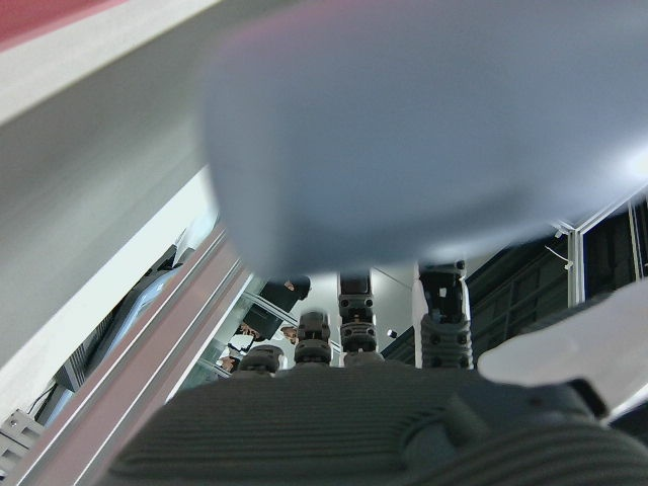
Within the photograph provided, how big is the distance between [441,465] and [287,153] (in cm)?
10.0

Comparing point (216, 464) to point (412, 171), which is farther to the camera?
point (412, 171)

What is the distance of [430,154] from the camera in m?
0.126

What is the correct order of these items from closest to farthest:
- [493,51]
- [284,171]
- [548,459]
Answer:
[548,459], [493,51], [284,171]

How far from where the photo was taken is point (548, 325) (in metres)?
0.083

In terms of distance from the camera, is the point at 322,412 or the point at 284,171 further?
the point at 284,171

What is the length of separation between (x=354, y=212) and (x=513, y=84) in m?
0.056

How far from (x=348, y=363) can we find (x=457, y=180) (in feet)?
0.293

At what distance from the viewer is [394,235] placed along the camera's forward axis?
0.150 metres

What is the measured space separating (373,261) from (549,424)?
107 millimetres

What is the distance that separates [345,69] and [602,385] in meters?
0.091

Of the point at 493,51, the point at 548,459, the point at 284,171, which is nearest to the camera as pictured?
the point at 548,459

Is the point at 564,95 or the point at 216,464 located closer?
the point at 216,464

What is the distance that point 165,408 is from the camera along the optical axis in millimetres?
81

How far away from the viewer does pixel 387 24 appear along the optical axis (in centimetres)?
11.6

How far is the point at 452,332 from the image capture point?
0.150m

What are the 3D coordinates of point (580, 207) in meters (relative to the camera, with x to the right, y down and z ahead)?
(0.072, -0.011, 0.132)

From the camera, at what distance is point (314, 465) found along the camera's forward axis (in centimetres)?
6.9

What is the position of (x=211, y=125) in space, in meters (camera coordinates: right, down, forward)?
(-0.044, -0.047, 0.182)

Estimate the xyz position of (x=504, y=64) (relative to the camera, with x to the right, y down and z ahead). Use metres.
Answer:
(0.043, -0.044, 0.113)

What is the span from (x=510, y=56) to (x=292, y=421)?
0.315 ft

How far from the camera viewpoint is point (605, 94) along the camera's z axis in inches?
4.44

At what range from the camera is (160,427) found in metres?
0.077
